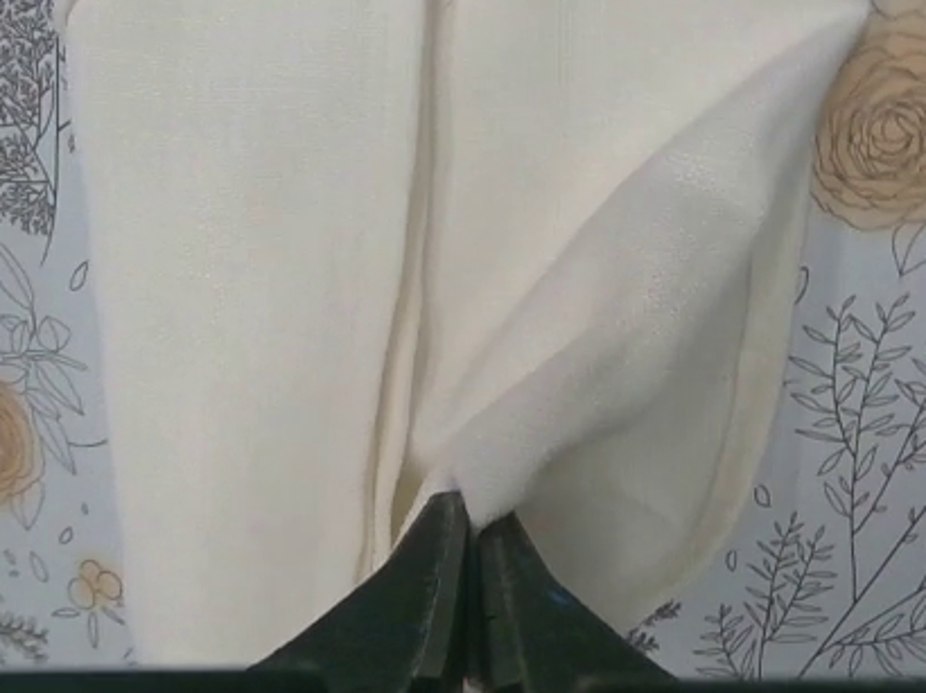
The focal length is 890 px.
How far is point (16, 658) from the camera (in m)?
0.26
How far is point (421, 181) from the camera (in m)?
0.19
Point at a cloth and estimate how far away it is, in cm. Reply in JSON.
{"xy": [461, 134], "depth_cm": 18.4}
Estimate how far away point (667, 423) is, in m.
0.18
